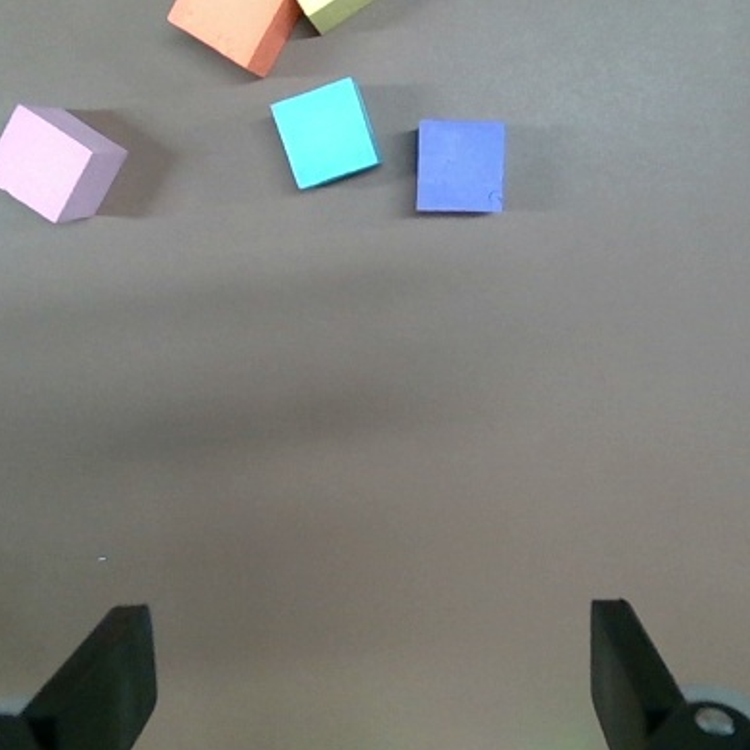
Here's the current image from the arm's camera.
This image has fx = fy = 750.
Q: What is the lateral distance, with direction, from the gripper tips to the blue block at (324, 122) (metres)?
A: left: 0.054 m
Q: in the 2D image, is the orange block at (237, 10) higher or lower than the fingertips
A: higher
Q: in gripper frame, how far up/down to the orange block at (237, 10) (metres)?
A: up: 0.241 m
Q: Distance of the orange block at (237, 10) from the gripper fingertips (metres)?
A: 0.448 m
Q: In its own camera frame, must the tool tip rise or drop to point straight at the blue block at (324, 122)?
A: up
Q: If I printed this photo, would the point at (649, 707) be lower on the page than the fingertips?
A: yes
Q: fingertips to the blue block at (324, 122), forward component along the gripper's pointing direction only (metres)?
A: 0.367 m
